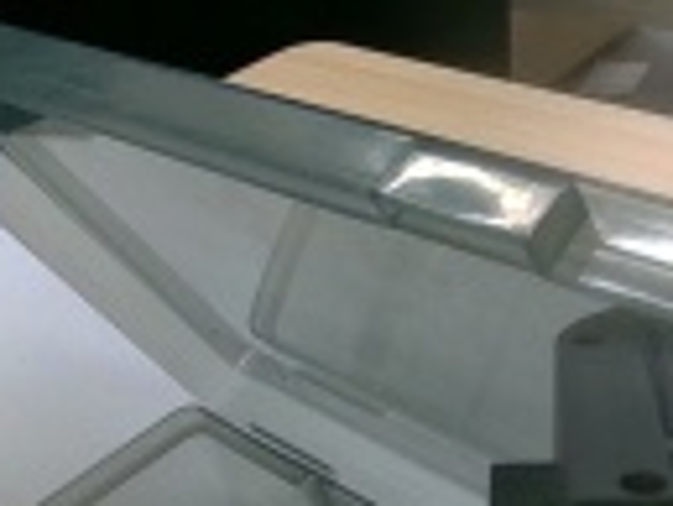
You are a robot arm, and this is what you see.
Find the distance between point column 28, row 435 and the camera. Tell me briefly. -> That's 36.9 cm.
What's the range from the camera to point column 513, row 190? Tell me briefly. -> Close to 11.4 cm.
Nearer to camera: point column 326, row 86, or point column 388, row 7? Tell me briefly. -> That would be point column 326, row 86.
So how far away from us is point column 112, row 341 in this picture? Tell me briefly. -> Approximately 40.4 cm.
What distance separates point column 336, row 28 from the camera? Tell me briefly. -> It's 122.3 cm away.
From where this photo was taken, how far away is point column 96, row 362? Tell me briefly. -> That's 39.6 cm.
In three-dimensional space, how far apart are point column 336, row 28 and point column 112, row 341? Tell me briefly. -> Best guess: 86.4 cm.
